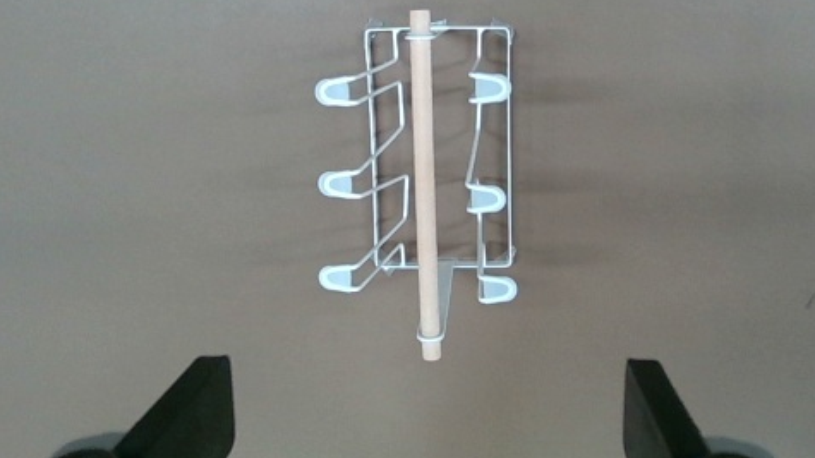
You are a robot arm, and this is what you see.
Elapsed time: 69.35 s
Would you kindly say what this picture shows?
A white wire rack with rounded hook tips and a light wooden rod through it lies on a brownish-grey surface, with two dark gripper fingers at the bottom edge.
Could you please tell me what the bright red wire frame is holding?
The wire frame is white, not red; it holds a rod.
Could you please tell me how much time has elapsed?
The elapsed time is 69.35 s.
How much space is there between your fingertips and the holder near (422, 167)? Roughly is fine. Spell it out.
Two hundred ninety-three millimetres.
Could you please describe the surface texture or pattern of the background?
The background is a plain, mostly uniform brownish-grey surface with faint shadows.
